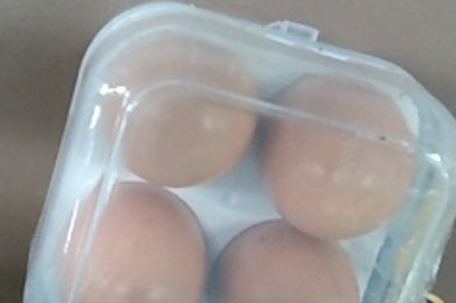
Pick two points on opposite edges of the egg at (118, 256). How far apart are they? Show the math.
Physical span ~ 3.9 cm
Edges: (64, 256), (205, 256)
Span in the image = 205 - 64 = 141 px
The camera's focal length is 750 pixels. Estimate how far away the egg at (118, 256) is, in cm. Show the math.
Distance from the camera = focal length * physical span / span in the image = 750 * 3.9 / 141 = 20.7 cm
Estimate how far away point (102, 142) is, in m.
0.199
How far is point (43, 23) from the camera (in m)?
0.226
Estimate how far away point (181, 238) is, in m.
0.201
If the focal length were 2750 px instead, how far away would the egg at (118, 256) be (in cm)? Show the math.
Distance from the camera = focal length * physical span / span in the image = 2750 * 3.9 / 141 = 76.1 cm
